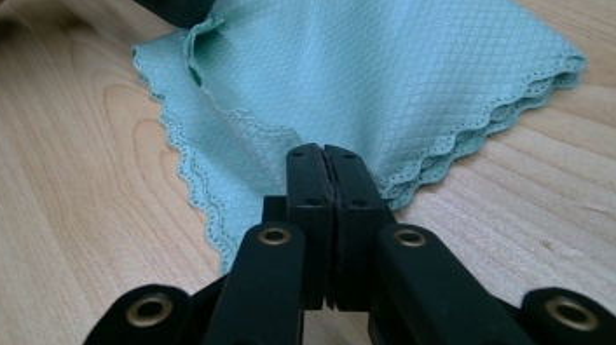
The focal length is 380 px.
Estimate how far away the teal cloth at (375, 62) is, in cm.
12.9
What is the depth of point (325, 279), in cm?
7.9
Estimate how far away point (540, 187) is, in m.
0.105
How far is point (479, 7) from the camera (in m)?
0.121
